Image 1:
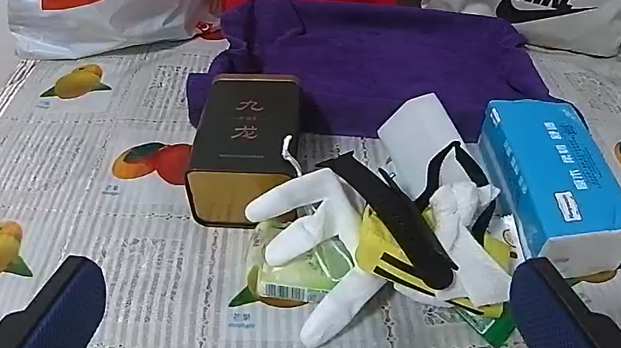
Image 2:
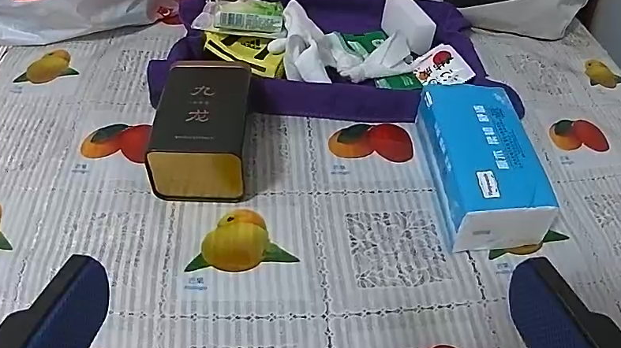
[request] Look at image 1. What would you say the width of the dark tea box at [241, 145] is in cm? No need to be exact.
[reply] about 7 centimeters
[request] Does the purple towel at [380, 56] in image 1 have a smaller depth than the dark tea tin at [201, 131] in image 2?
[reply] no
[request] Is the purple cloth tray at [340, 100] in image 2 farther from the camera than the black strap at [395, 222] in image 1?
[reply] yes
